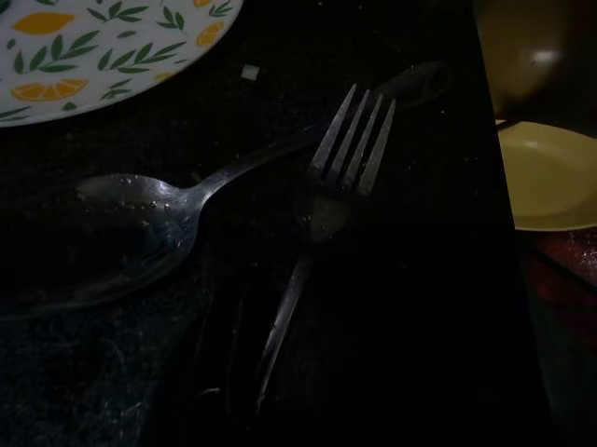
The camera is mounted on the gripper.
Q1. For the log: distance between the surface at 81,138 and the spoon handle seen at 253,163? Tell me briefly.
A1. They're about 6.0 centimeters apart.

Q2. For the log: distance between the surface at 72,210 and the surface at 235,81? Tell me briefly.
A2. They're about 7.7 centimeters apart.

Q3. For the log: distance between the surface at 158,203 and the surface at 68,180? Tell me briefly.
A3. They're about 3.1 centimeters apart.

Q4. For the log: distance between the surface at 260,264 and the surface at 99,368? Tell me briefly.
A4. They're about 5.0 centimeters apart.

Q5. Quick one: the surface at 99,368 or the surface at 158,203, which is farther out from the camera? Tell me briefly.
A5. It would be the surface at 158,203.

